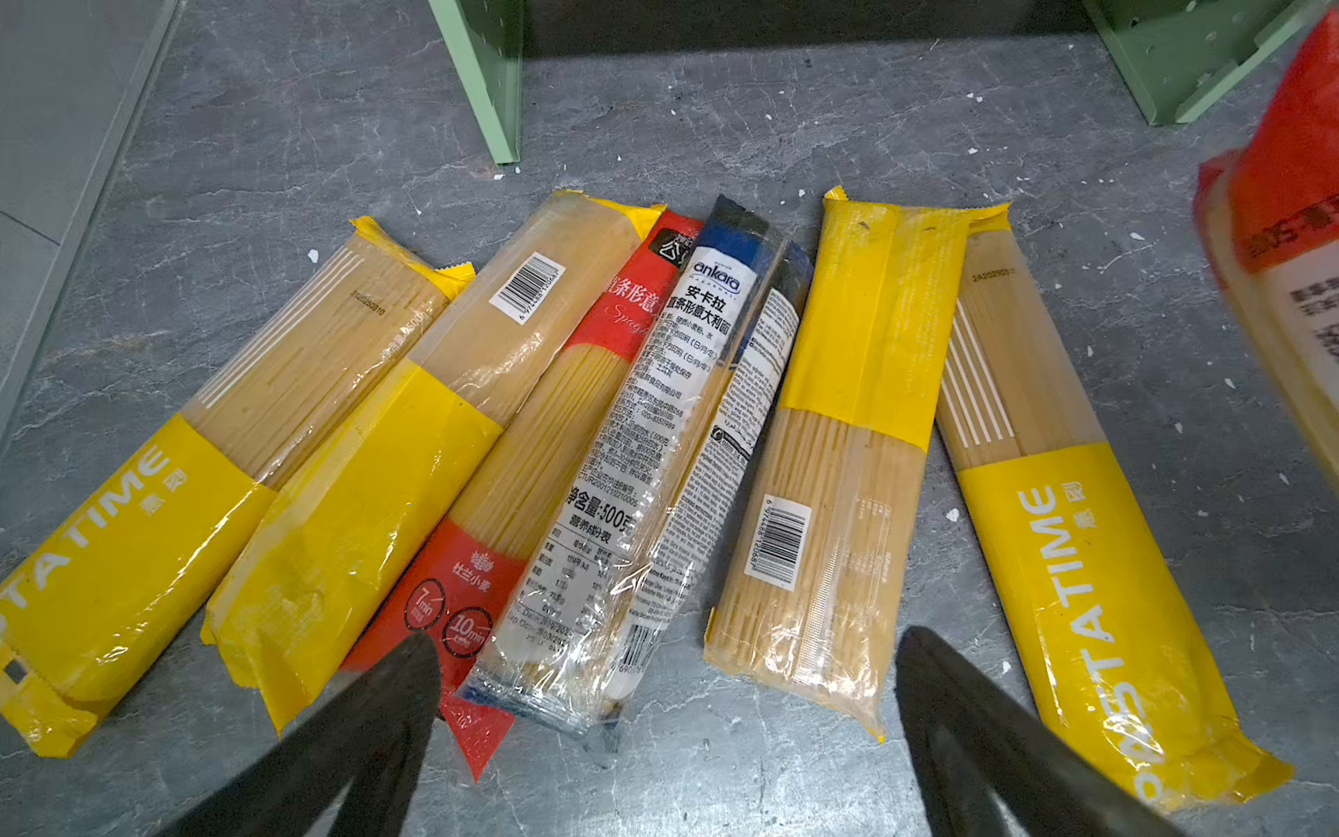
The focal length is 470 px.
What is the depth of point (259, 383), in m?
0.253
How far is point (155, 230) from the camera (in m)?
0.314
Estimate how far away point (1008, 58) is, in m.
0.381
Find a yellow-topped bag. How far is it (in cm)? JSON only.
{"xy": [802, 626], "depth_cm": 21.7}
